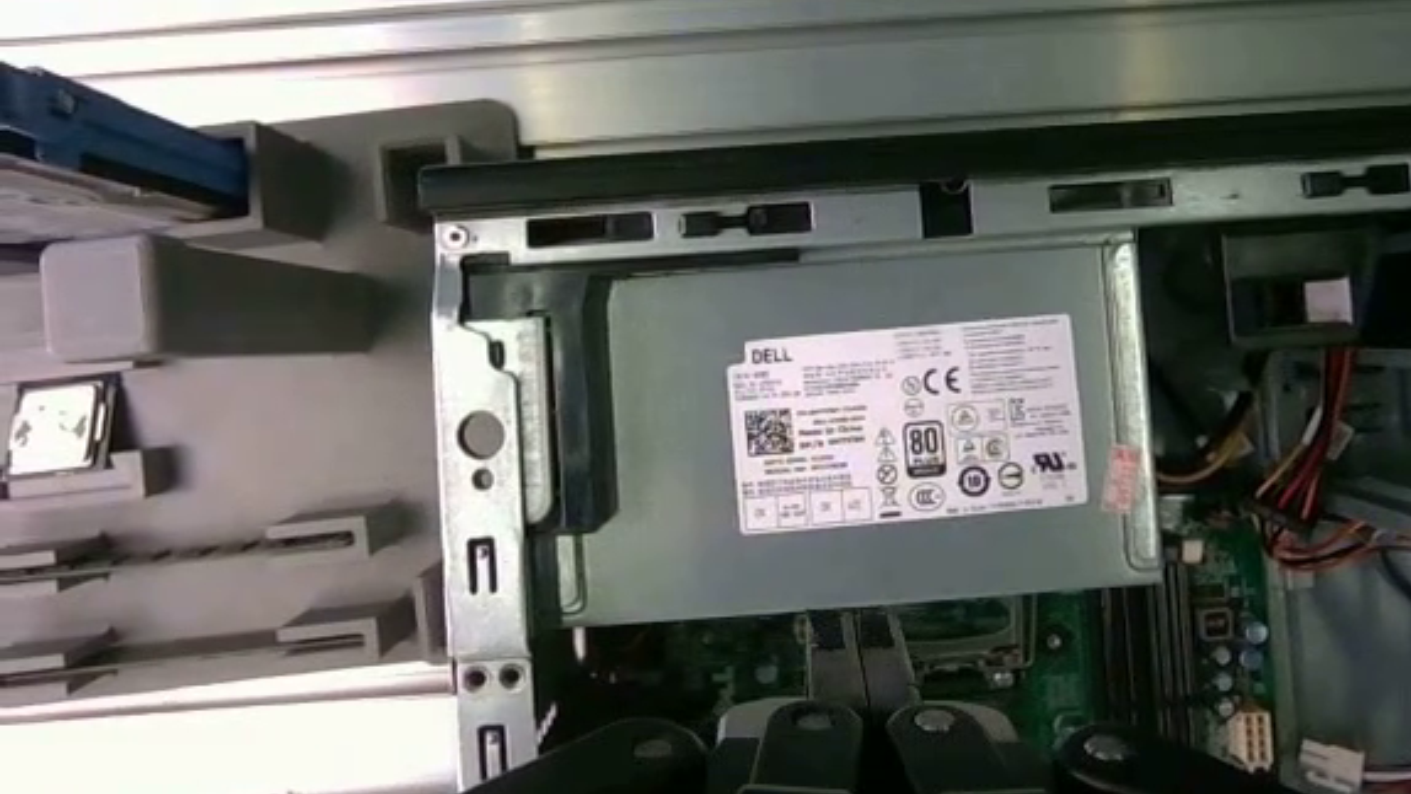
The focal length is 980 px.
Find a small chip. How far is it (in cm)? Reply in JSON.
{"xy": [57, 433], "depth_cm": 35.2}
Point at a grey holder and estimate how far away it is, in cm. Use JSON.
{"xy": [249, 296], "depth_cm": 27.5}
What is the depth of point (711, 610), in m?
0.21
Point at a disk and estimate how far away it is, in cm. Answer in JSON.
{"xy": [97, 161], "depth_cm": 26.0}
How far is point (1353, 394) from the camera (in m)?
0.36
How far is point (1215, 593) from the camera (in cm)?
35.1
